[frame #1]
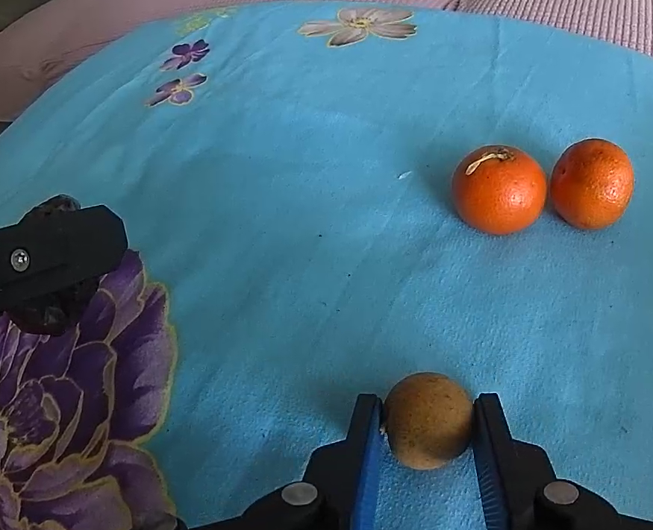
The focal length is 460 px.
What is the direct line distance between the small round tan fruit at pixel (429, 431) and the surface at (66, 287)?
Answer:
3.9 in.
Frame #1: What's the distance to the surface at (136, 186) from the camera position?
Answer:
8.8 in.
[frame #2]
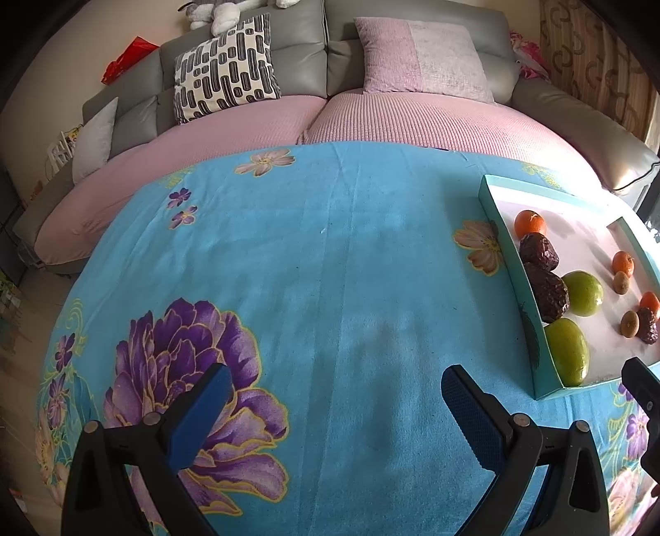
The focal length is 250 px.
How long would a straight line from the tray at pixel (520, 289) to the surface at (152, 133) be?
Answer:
54.0 in.
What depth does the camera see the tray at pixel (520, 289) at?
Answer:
6.3 in.
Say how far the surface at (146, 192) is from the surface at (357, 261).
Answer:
16.1 in.
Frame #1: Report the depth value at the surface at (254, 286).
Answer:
6.6 in.
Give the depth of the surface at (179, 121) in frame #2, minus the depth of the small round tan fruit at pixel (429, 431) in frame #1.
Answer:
19.9 in.
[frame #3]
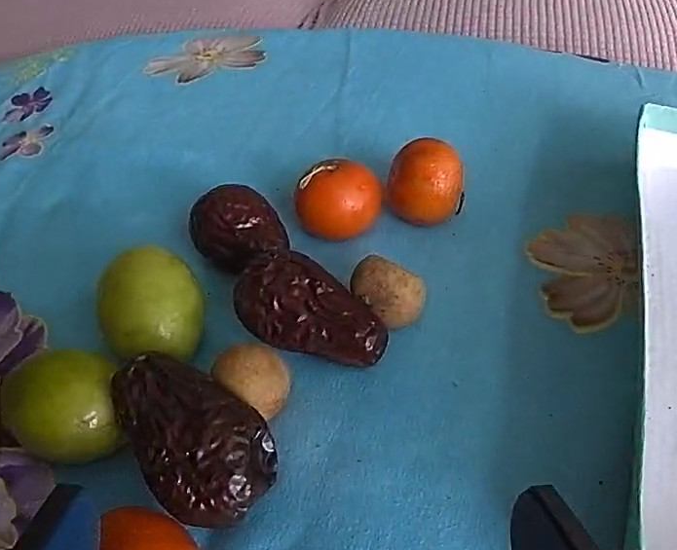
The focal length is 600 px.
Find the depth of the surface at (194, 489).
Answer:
5.7 in.
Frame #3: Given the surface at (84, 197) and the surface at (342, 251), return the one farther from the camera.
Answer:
The surface at (84, 197).
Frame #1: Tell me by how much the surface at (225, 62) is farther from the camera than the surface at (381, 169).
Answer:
4.1 in.
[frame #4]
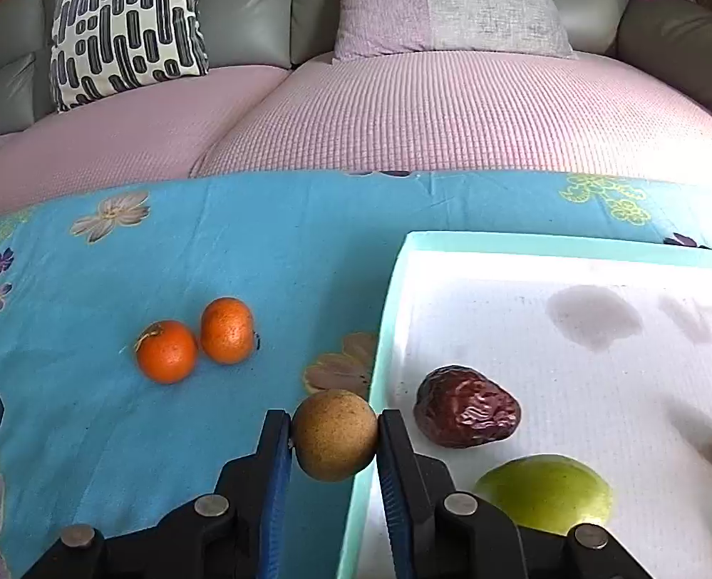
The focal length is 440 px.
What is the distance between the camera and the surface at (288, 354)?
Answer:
9.1 in.
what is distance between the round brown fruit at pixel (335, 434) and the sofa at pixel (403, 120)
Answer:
15.8 in.
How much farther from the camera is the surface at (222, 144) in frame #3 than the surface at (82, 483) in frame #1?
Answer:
7.2 in.
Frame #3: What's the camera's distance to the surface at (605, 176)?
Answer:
10.4 in.
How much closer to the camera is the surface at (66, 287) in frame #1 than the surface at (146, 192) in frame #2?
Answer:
9.0 in.
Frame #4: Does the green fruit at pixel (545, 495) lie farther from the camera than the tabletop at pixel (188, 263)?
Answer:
No.
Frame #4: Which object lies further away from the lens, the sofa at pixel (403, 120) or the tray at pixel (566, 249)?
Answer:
The sofa.
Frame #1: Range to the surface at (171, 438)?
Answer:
5.2 in.
